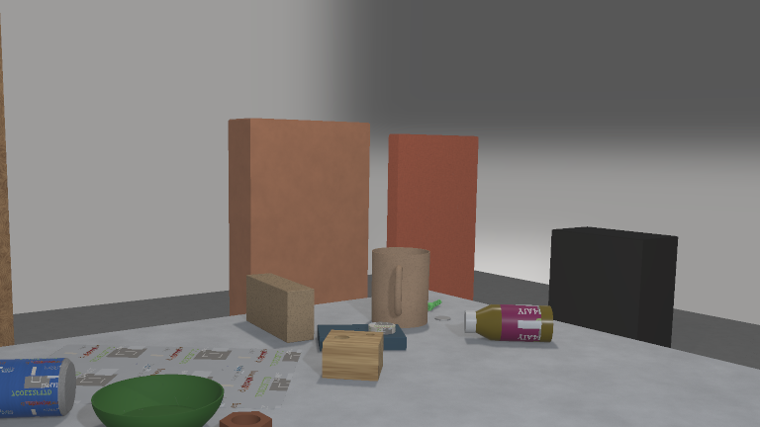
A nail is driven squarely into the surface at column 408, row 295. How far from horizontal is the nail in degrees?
1 degree
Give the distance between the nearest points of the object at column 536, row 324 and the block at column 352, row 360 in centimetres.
15.9 cm
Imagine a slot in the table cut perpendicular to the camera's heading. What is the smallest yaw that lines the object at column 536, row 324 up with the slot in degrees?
1 degree
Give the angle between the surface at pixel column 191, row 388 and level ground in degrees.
61 degrees
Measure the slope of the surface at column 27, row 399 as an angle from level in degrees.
84 degrees
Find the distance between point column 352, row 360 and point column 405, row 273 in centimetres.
25.3 cm
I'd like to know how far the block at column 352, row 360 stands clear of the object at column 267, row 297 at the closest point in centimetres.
10.3 cm
